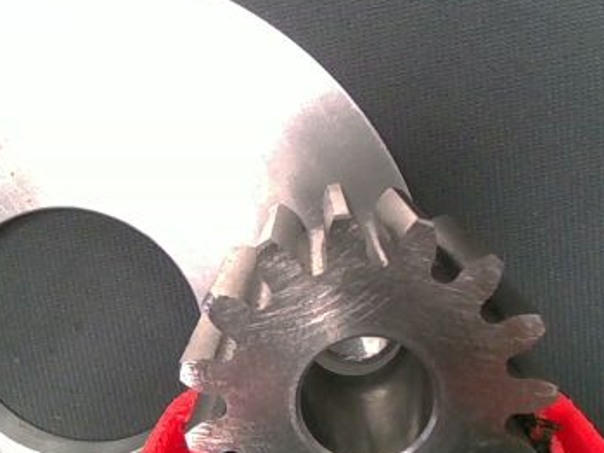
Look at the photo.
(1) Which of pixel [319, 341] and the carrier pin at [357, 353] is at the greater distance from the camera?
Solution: carrier pin at [357, 353]
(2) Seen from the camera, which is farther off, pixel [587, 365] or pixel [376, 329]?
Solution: pixel [587, 365]
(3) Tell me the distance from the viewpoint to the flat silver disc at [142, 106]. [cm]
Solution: 11.3
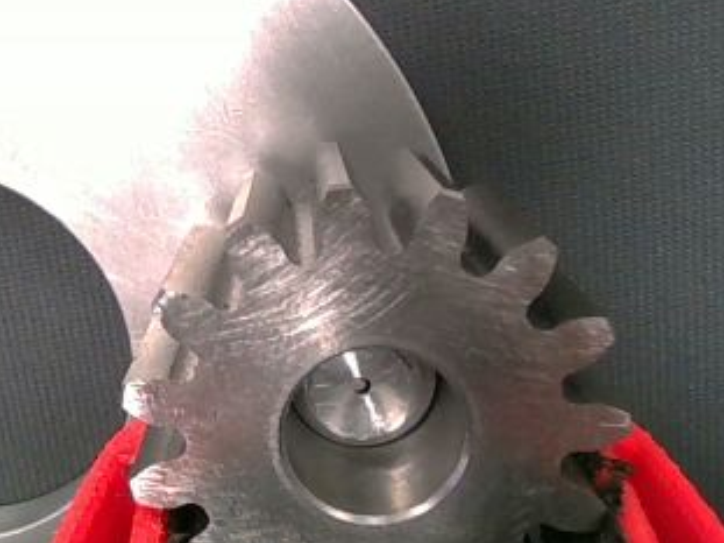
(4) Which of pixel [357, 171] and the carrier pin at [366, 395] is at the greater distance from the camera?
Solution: pixel [357, 171]
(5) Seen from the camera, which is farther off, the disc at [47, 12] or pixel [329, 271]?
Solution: disc at [47, 12]
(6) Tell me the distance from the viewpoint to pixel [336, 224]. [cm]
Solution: 6.9
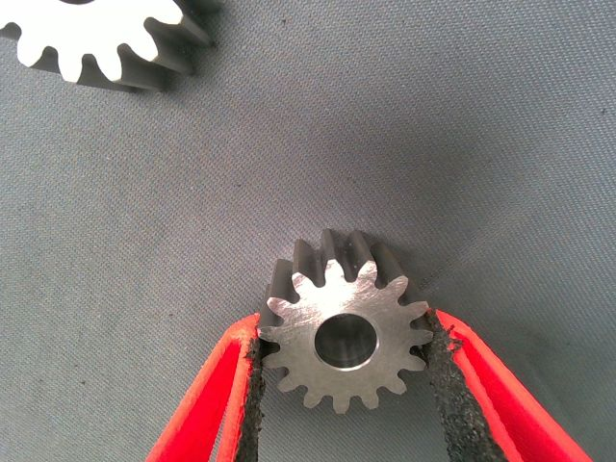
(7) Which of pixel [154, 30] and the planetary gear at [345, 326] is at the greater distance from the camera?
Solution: planetary gear at [345, 326]
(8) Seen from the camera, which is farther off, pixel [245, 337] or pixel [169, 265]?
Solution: pixel [169, 265]
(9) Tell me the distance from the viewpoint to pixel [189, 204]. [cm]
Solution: 10.0
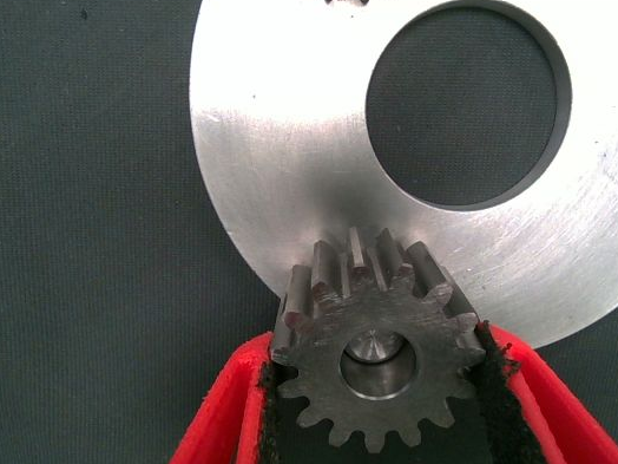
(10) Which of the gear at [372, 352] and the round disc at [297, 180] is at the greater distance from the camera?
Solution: round disc
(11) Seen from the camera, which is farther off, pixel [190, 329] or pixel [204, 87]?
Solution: pixel [190, 329]
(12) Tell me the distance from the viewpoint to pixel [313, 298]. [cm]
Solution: 8.6
